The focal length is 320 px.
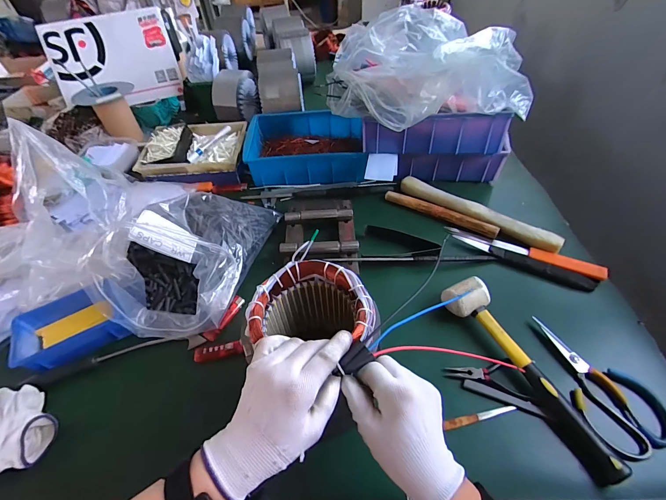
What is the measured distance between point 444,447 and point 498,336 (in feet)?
0.783

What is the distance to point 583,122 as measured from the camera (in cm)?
98.2

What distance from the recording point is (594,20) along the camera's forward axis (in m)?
0.997

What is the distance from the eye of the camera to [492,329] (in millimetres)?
479

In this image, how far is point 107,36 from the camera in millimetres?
947

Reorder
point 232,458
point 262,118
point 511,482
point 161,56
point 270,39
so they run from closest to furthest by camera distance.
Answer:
point 232,458, point 511,482, point 262,118, point 161,56, point 270,39

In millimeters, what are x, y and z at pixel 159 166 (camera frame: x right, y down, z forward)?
(-420, -201, 761)

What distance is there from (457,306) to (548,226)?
0.310m

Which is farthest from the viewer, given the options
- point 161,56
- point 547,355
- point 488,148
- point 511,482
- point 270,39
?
point 270,39

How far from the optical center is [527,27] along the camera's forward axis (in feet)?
4.209

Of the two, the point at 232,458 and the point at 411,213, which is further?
the point at 411,213

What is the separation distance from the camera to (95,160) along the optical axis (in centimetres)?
83.9

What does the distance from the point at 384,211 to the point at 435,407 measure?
0.464 m

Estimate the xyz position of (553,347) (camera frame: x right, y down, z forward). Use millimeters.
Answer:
(340, 150, 487)

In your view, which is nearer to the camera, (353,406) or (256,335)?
(353,406)

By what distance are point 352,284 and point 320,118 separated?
0.636 meters

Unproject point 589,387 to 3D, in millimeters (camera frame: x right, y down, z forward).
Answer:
(369, 198, 455)

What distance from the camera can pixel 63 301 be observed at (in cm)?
54.2

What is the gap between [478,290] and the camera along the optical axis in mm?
491

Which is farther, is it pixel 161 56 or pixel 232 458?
pixel 161 56

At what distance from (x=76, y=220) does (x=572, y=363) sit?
0.970 metres

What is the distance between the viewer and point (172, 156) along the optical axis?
76.6 cm

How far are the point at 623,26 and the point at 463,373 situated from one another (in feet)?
3.678
